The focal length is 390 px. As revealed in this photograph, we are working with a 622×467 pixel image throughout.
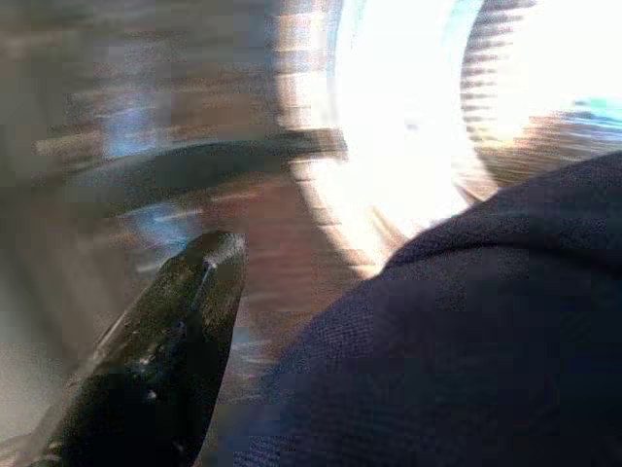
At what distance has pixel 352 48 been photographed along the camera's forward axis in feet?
1.598

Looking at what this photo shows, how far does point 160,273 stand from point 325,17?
1.520ft

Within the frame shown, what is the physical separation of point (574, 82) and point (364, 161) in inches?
9.46

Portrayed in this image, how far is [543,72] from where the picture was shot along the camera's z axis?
43.6cm

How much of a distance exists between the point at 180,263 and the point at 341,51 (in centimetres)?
47.1

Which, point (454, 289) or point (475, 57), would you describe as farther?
point (475, 57)

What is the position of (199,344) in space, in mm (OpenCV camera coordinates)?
(-20, 20, 69)

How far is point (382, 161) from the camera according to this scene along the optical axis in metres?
0.492

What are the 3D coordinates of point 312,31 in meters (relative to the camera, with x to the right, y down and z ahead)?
(0.002, -0.231, 0.456)

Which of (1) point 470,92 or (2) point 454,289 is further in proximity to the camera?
(1) point 470,92

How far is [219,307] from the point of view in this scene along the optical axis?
0.254 ft

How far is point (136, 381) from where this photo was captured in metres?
0.056

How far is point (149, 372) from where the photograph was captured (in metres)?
0.058

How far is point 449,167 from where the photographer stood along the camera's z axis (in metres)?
0.484

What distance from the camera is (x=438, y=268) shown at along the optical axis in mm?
71

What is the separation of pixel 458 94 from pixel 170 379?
0.500m

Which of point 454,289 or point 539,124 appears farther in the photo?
point 539,124

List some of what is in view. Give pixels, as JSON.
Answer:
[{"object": "dark blue cloth", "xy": [466, 341]}]
